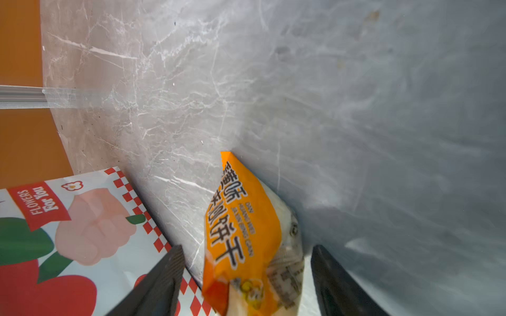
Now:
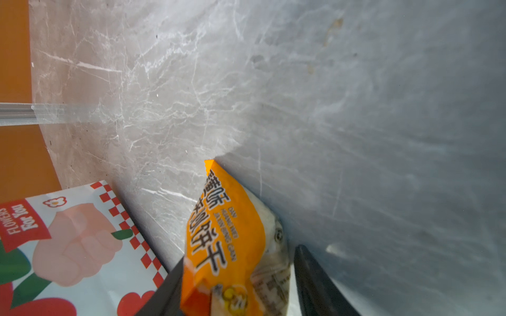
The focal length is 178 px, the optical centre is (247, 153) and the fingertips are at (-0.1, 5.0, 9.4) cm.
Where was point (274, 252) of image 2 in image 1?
[289, 246]
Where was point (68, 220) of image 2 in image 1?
[85, 203]
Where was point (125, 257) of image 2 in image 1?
[139, 240]
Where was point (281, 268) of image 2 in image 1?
[295, 260]
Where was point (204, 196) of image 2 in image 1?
[222, 189]
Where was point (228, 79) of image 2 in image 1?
[250, 71]
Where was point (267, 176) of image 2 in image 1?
[286, 170]
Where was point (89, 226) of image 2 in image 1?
[105, 210]
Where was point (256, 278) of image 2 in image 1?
[270, 268]
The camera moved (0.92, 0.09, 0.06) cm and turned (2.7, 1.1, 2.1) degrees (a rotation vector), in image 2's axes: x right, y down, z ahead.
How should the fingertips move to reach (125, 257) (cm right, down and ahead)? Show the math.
Same point in image 1: (139, 240)
Lens distortion: small
Without the rotation = (139, 240) rotated by (-2.7, -1.1, -2.1) degrees = (135, 256)
Disparity in x = 135 - 125 = 10 px
Pixels from centre = 135 - 247 = -112 px
Depth = (focal length · move right - pixels from centre · move ahead) / disparity = (178 · 0.92 - (-112) · 0.06) / 10 = (163.76 - (-6.72)) / 10 = 170.48 / 10 = 17.0 cm
Right of the camera ≈ -11.6 cm
Down from the camera ≈ 9.3 cm
Offset = (right, down, depth) - fingertips = (-11.6, 9.3, 17.0) - (-0.1, 5.0, 9.4) = (-11.5, 4.3, 7.6) cm
Between the fingers? no
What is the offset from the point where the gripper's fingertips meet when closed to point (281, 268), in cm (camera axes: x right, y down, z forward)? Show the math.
Same point in image 1: (295, 260)
Lens distortion: small
Without the rotation = (295, 260) rotated by (-2.7, -1.1, -2.1) degrees = (297, 269)
Disparity in x = 297 - 281 = 16 px
Pixels from centre = 297 - 247 = 50 px
Depth = (focal length · move right - pixels from centre · move ahead) / disparity = (178 · 0.92 - 50 · 0.06) / 16 = (163.76 - 3) / 16 = 160.76 / 16 = 10.0 cm
Right of the camera ≈ 2.0 cm
Down from the camera ≈ 6.0 cm
Offset = (right, down, depth) - fingertips = (2.0, 6.0, 10.0) - (-0.1, 5.0, 9.4) = (2.1, 1.0, 0.6) cm
Between the fingers? maybe
